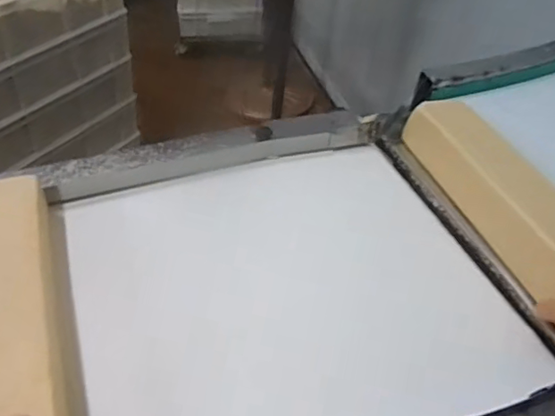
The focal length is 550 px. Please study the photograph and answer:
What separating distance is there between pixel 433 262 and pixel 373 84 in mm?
1381

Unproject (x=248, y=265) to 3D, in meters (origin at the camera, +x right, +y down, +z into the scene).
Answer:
(-0.039, 0.074, 0.689)

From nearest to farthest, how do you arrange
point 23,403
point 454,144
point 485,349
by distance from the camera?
point 23,403 < point 485,349 < point 454,144

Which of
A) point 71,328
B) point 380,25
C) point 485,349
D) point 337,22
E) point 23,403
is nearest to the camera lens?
point 23,403

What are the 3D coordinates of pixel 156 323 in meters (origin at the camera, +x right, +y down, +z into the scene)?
(-0.146, 0.140, 0.638)

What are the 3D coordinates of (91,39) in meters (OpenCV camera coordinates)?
(-0.494, -0.442, 1.449)

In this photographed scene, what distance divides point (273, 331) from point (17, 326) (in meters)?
0.311

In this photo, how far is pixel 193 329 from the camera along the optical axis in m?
0.650

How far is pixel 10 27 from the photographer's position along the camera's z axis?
3.998 ft

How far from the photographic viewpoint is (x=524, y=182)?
63.5cm

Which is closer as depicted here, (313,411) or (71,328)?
(71,328)

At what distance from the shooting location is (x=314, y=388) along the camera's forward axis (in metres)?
0.628

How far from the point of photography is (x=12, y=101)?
4.257 feet

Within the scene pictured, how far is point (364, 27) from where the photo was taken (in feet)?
6.381

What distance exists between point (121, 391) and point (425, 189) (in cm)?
43.5

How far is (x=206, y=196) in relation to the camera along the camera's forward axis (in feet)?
2.299

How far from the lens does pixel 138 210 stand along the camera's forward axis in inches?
26.37

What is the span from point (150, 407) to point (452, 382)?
33.1 cm

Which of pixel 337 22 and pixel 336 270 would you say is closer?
pixel 336 270

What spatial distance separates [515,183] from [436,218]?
90mm

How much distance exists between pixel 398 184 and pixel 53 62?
1.030m

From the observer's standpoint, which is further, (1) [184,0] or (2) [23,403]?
(1) [184,0]

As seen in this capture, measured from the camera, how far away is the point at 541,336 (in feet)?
1.787
